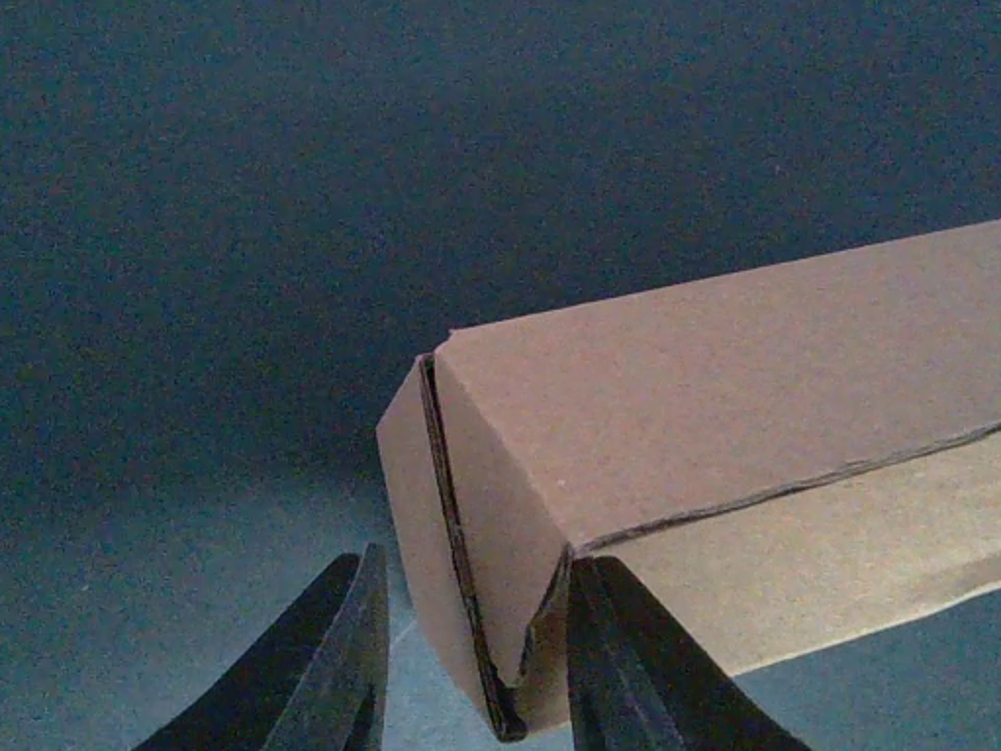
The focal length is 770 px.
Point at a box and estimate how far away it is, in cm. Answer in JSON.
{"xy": [831, 448], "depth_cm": 8.5}
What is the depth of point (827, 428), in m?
0.087
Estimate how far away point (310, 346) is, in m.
0.190
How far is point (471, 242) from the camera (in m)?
0.201
